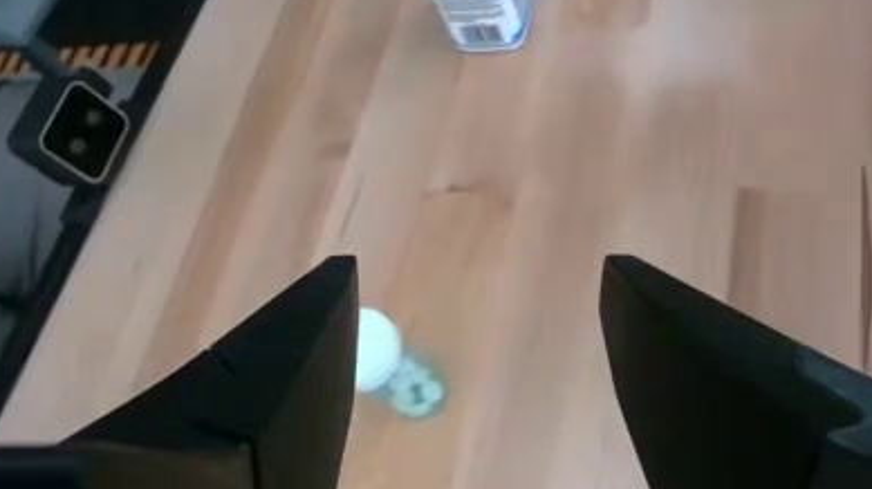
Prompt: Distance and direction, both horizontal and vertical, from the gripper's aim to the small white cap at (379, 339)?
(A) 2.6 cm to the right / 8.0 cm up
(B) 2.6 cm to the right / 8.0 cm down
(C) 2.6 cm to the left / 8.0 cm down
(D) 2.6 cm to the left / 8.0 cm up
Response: C

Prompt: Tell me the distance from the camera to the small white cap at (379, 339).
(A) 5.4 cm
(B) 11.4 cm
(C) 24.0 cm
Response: C

